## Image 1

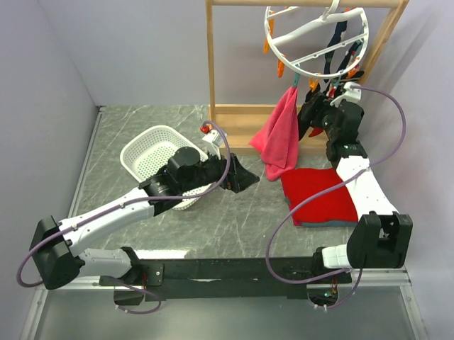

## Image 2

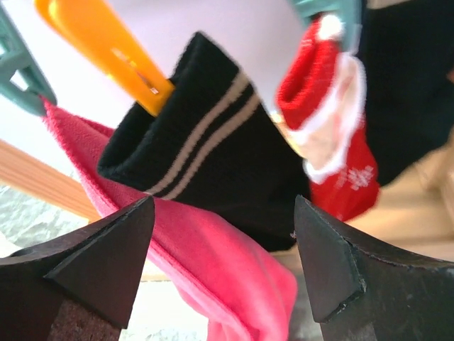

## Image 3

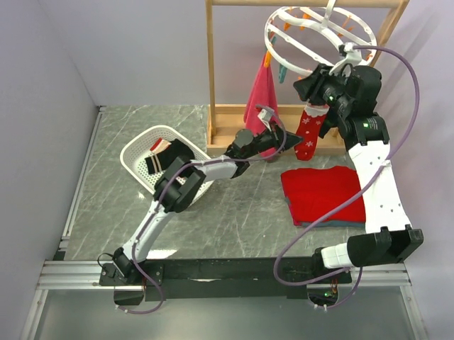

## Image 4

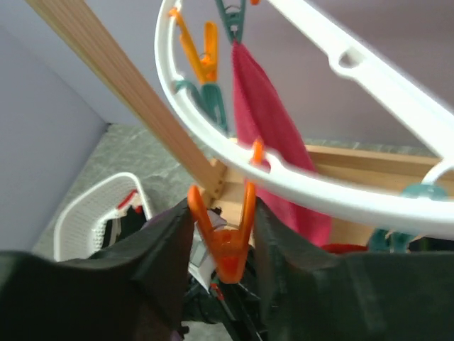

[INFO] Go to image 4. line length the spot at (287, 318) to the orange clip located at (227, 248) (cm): 8
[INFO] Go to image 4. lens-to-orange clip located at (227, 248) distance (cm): 14
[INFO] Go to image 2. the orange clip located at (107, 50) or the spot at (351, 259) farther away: orange clip located at (107, 50)
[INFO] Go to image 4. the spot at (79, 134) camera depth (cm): 91
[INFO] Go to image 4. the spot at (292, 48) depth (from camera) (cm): 46
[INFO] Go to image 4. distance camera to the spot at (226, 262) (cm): 14
